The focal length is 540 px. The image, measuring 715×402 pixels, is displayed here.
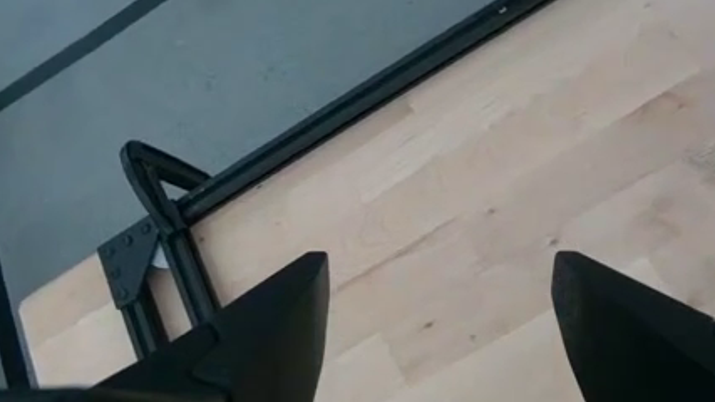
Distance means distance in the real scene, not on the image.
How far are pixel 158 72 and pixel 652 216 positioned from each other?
1.540 meters

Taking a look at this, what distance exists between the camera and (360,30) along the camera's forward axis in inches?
57.02

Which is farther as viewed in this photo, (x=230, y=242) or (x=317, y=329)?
(x=230, y=242)

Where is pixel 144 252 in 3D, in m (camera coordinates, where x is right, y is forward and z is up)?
(-0.178, 0.471, -0.043)

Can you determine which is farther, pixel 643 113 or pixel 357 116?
pixel 357 116

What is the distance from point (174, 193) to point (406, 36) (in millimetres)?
1033

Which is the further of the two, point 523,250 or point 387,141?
point 387,141

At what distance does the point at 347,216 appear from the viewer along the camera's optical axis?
447mm

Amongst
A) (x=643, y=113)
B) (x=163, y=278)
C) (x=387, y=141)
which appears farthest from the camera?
(x=163, y=278)

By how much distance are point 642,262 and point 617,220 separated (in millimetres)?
34

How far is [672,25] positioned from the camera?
39.6 centimetres

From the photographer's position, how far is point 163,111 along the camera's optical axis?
159.5 centimetres

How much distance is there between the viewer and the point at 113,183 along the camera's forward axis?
1.591 metres

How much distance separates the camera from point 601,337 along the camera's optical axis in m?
0.084

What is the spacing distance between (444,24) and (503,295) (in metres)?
1.115

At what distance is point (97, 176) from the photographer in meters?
1.613

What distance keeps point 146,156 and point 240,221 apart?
10.2 cm

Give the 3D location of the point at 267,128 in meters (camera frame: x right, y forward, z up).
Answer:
(-0.240, 1.472, 0.196)

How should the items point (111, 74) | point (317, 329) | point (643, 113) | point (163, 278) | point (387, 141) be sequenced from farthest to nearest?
1. point (111, 74)
2. point (163, 278)
3. point (387, 141)
4. point (643, 113)
5. point (317, 329)

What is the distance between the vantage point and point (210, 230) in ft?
1.589

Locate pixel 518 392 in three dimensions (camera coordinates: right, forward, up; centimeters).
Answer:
(11.4, 37.9, -13.6)

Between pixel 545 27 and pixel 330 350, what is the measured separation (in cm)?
31.1

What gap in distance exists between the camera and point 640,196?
0.380 meters
